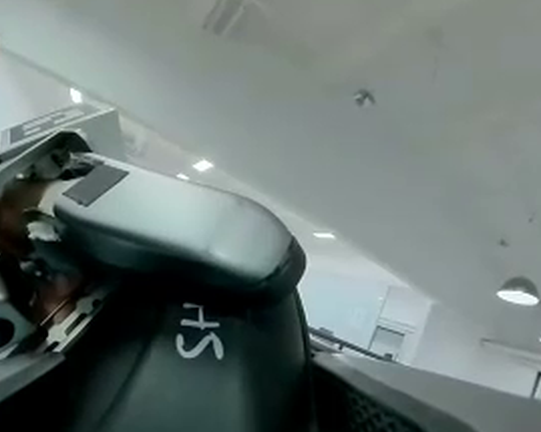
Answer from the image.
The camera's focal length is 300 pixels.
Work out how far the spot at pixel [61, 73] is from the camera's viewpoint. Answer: approx. 2.58 m
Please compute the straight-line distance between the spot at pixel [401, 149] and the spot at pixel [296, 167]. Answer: approx. 1.38 m
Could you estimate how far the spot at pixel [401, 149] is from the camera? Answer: approx. 3.86 m
